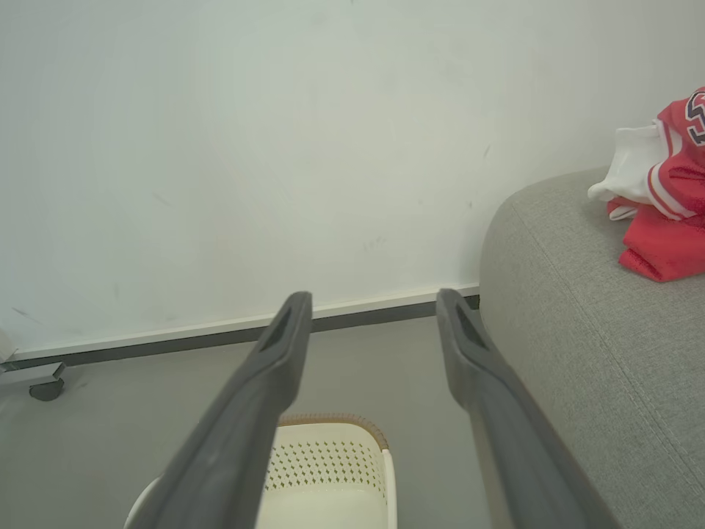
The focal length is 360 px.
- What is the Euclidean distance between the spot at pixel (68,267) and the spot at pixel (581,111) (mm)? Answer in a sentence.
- A straight line from the spot at pixel (68,267) to the spot at pixel (581,111) would be 1035 mm long.
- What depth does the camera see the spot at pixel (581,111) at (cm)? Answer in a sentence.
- Measured from the camera, the spot at pixel (581,111) is 57.8 cm away.
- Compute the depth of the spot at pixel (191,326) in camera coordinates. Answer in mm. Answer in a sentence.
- In this image, the depth of the spot at pixel (191,326) is roughly 863 mm.
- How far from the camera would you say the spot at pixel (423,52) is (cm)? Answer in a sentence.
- Relative to the camera, the spot at pixel (423,52) sits at a depth of 56.1 cm.
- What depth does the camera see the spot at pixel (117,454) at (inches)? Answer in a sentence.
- Looking through the camera, the spot at pixel (117,454) is about 27.4 in away.
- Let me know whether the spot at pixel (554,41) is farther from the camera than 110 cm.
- No
